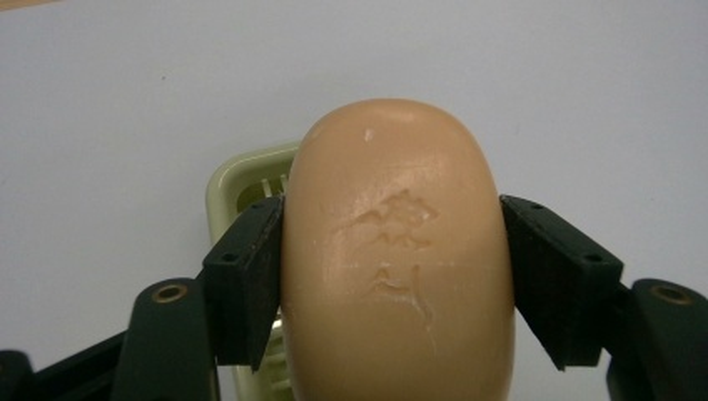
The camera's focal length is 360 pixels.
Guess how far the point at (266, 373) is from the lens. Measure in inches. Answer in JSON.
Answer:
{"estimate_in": 5.5}
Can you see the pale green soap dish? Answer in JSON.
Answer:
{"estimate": true}
